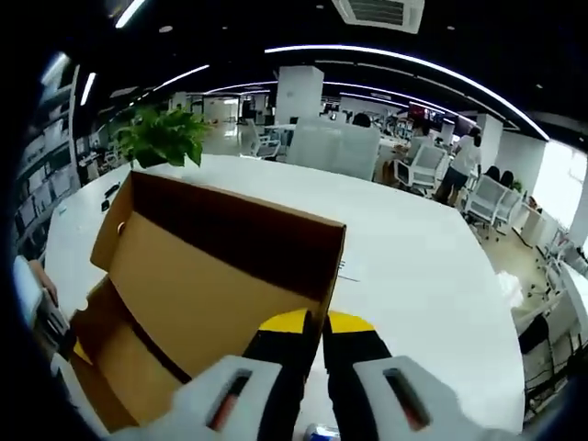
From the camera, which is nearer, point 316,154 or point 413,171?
point 316,154

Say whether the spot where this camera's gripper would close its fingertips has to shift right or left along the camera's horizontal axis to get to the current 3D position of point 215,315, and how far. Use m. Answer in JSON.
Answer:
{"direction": "left", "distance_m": 0.087}

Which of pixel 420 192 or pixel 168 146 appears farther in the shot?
pixel 420 192

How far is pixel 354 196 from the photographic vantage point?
0.689 m

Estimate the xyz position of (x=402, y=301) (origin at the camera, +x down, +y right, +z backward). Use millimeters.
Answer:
(145, 173, -309)

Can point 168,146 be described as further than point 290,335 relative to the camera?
Yes

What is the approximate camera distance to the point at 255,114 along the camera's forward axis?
16.229ft

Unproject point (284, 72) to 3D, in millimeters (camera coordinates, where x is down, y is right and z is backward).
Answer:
(-4250, -715, -4155)

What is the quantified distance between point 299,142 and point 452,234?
0.833 metres

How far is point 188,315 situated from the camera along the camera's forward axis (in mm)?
126

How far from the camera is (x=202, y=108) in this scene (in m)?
4.532

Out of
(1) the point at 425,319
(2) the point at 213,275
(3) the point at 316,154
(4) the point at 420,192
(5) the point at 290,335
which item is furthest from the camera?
(4) the point at 420,192

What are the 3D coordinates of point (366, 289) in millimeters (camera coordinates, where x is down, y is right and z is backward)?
(122, 104, -332)

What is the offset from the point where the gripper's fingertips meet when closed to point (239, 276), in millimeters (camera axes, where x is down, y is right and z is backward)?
(-12, -70, -22)

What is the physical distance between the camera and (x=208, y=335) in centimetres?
11.9

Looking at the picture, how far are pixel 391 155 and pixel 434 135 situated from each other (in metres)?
1.107

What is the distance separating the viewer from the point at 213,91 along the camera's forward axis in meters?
4.314

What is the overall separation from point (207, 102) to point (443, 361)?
22.068 feet

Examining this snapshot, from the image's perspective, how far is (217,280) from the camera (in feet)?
0.482

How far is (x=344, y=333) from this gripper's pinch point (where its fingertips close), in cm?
4.6

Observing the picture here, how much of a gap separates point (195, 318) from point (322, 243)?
12.4 cm

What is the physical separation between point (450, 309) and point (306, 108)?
566.3 centimetres

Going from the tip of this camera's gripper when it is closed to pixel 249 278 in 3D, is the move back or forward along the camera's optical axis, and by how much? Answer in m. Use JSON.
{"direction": "forward", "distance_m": 0.021}

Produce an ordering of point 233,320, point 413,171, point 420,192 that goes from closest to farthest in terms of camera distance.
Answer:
point 233,320 → point 413,171 → point 420,192

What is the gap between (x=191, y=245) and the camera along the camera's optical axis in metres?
0.166

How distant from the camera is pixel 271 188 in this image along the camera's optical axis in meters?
0.670

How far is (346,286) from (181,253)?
0.910 feet
